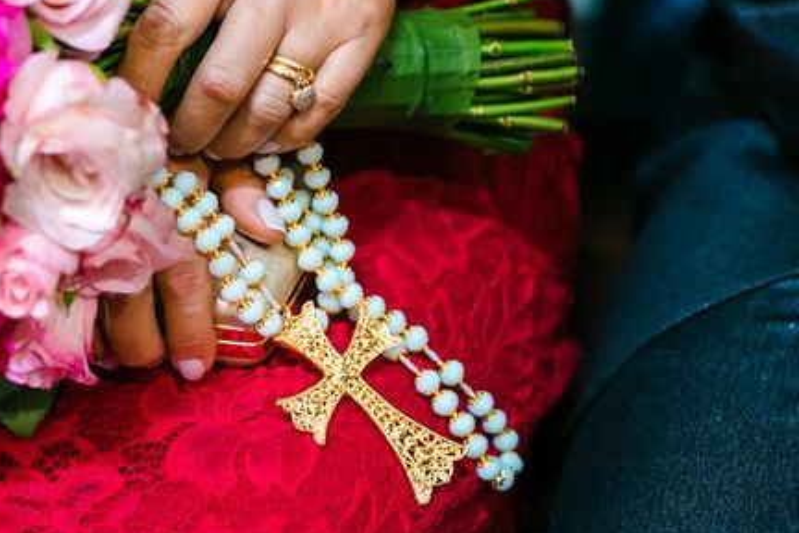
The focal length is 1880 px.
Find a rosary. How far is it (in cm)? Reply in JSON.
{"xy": [370, 328], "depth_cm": 73.5}
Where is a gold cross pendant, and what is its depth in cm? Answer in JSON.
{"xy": [350, 382], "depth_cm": 72.1}
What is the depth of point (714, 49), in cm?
94.4
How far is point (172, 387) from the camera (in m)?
0.715
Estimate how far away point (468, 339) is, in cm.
76.0
